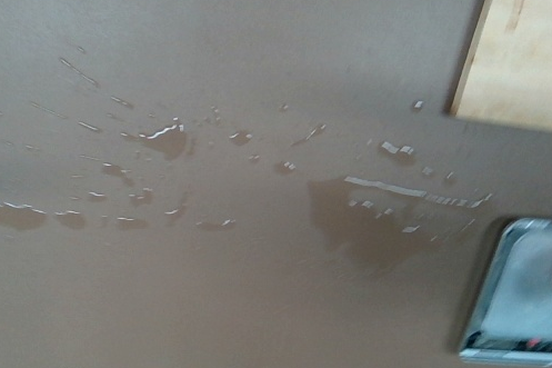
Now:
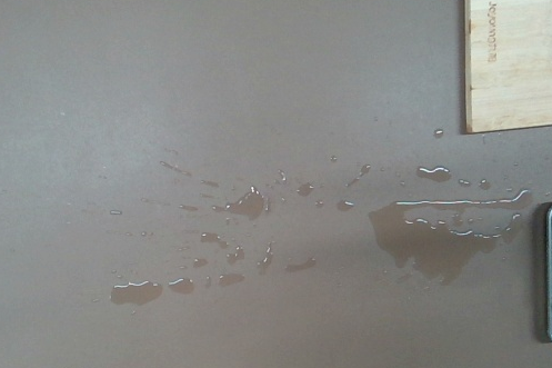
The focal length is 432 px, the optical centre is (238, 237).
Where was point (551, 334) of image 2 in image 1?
[461, 348]
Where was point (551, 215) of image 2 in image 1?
[507, 231]
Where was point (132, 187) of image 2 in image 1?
[19, 83]
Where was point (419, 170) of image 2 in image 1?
[381, 146]
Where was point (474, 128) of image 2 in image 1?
[460, 111]
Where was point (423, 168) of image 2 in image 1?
[387, 145]
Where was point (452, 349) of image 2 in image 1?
[360, 343]
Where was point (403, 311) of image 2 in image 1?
[320, 297]
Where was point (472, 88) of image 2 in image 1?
[474, 59]
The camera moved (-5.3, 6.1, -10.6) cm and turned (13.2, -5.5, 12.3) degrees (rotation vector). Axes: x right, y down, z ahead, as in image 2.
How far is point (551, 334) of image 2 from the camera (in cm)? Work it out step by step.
Match in image 1: (461, 348)
Lens distortion: small
Corrected for the turn = (461, 348) rotated by (-13.2, 5.5, -12.3) degrees = (571, 408)
Shift in y = 408 - 334 = 74 px
Pixels from centre = 408 - 237 = 171 px
Depth = (focal length · move down - pixels from centre · move ahead) / shift = (432 · 6.1 - 171 · (-10.6)) / 74 = (2635.2 - (-1812.6)) / 74 = 4447.8 / 74 = 60.1 cm
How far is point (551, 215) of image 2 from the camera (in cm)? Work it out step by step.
Match in image 1: (507, 231)
Lens distortion: small
Corrected for the turn = (507, 231) rotated by (-13.2, 5.5, -12.3) degrees = (574, 267)
Shift in y = 267 - 215 = 52 px
Pixels from centre = 267 - 237 = 30 px
Depth = (focal length · move down - pixels from centre · move ahead) / shift = (432 · 6.1 - 30 · (-10.6)) / 52 = (2635.2 - (-318)) / 52 = 2953.2 / 52 = 56.8 cm
